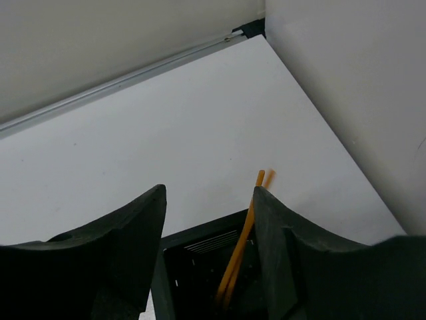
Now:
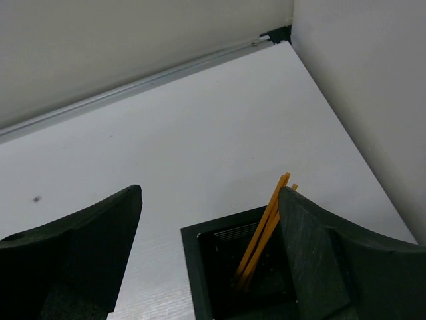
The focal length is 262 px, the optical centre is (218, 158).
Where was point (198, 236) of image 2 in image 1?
[163, 252]
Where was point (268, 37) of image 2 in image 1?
[241, 32]
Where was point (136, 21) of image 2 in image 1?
[96, 17]
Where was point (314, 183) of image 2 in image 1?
[297, 182]
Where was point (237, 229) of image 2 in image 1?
[211, 239]
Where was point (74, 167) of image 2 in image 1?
[34, 180]
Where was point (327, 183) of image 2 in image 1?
[311, 181]
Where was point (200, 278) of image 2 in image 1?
[167, 302]
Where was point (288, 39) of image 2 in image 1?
[262, 33]
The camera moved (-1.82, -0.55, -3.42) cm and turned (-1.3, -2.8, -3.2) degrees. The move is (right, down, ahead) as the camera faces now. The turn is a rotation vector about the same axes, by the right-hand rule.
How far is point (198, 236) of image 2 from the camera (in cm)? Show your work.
Same point in image 1: (163, 252)
Lens distortion: small
With the camera's turn undone = (163, 252) rotated by (1.3, 2.8, 3.2) degrees = (172, 242)
Disparity in x = 172 - 198 = -26 px
Pixels from centre = 172 - 218 = -46 px
Depth = (focal length * move right - pixels from centre * move ahead) / disparity = (262 * (-1.82) - (-46) * (-3.42)) / (-26) = (-476.84 - 157.32) / (-26) = -634.16 / (-26) = 24.4 cm
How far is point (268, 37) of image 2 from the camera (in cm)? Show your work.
Same point in image 1: (241, 32)
Lens distortion: small
With the camera's turn undone = (241, 32) rotated by (1.3, 2.8, 3.2) degrees = (262, 26)
Disparity in y = 26 - 37 = -11 px
Pixels from centre = 26 - 158 = -132 px
Depth = (focal length * move down - pixels from centre * move ahead) / disparity = (262 * (-0.55) - (-132) * (-3.42)) / (-11) = (-144.1 - 451.44) / (-11) = -595.54 / (-11) = 54.1 cm
